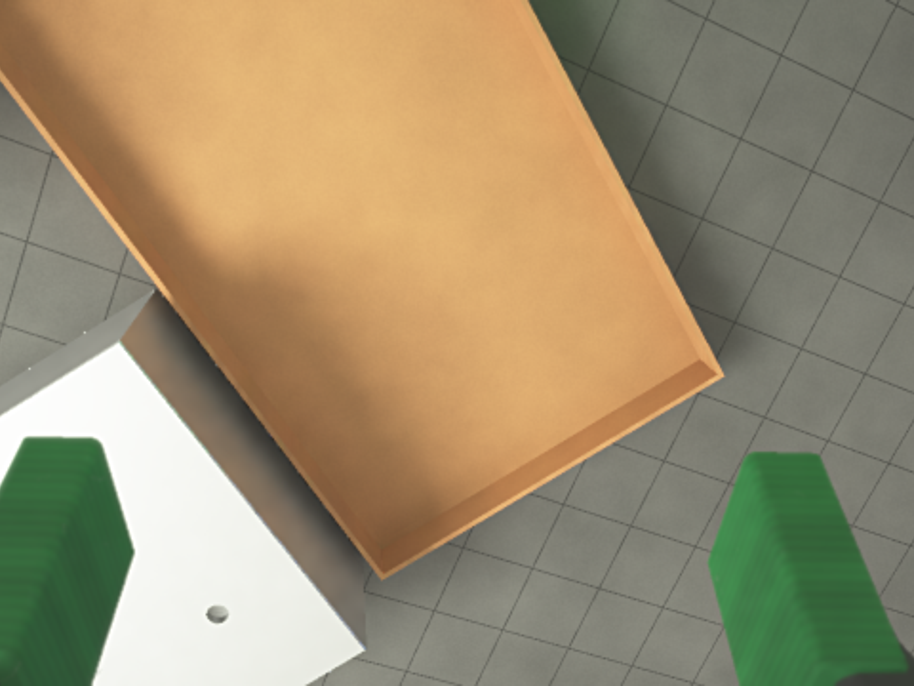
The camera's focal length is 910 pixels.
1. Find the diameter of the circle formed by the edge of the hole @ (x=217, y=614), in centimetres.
~0.6 centimeters
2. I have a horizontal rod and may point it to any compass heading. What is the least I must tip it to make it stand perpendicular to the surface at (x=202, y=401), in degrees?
~0°
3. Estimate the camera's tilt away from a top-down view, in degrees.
~20°
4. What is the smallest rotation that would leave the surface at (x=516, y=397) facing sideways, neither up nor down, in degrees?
~90°
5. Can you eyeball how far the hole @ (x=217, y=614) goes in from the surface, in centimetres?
~0.3 centimeters
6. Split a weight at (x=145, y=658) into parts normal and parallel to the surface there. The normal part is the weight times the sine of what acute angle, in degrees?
~90°
